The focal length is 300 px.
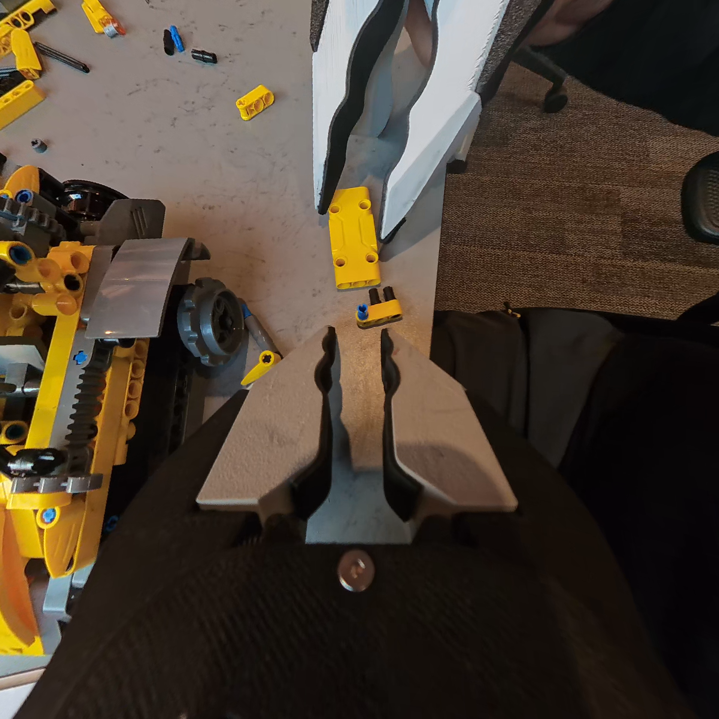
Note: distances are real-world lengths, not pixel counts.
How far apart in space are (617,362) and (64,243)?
33.9 cm

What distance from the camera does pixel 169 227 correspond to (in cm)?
17.6

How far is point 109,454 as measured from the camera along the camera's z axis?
0.107 metres

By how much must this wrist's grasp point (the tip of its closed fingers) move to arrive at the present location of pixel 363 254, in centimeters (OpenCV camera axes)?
(0.3, -4.0, 0.6)

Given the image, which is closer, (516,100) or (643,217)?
(643,217)

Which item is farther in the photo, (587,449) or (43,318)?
(587,449)

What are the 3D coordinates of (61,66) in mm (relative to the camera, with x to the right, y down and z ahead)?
(-206, -203, 209)

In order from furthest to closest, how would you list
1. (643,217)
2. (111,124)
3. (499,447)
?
(643,217) → (111,124) → (499,447)

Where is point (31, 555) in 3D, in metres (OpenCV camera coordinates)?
(-0.109, 0.065, 0.101)

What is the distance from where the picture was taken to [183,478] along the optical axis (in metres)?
0.068

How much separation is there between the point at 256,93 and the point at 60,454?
8.46 inches

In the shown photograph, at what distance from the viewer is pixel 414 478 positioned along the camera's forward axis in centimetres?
6.8

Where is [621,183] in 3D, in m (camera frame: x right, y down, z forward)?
(0.800, -0.536, 0.920)

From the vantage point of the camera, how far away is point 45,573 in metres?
0.104

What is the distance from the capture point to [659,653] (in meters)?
0.134

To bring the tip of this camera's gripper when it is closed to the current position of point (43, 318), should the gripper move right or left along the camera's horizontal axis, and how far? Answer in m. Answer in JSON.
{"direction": "left", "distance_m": 0.123}

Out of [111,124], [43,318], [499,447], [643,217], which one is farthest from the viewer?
[643,217]

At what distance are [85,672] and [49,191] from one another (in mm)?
161

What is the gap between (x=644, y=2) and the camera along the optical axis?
0.168 meters

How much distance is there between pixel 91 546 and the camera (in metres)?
0.100

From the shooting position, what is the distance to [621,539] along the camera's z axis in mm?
162

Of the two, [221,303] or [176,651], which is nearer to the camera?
[176,651]

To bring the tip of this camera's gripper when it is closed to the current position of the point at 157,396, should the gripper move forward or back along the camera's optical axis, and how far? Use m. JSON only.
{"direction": "back", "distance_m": 0.023}

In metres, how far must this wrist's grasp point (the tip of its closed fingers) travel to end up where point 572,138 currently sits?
1.263

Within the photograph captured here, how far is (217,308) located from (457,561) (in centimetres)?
13.2

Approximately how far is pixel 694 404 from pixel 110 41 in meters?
0.443

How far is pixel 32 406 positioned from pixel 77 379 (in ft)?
0.101
